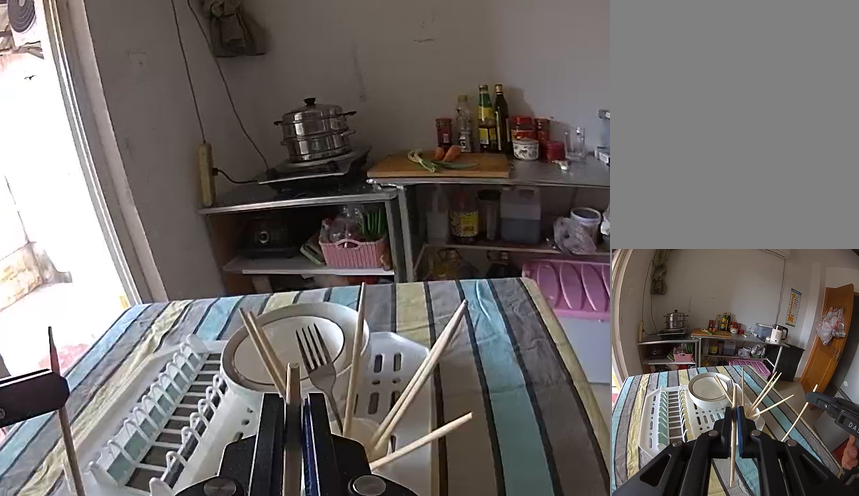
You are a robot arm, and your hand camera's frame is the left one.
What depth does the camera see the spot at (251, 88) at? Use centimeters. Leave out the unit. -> 172.5
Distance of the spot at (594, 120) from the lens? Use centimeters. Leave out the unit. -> 120.5
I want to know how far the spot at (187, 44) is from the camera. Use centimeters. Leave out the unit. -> 142.2
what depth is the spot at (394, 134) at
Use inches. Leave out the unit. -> 62.3
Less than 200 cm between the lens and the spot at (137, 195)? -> yes
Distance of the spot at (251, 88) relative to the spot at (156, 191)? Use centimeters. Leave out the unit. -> 71.0
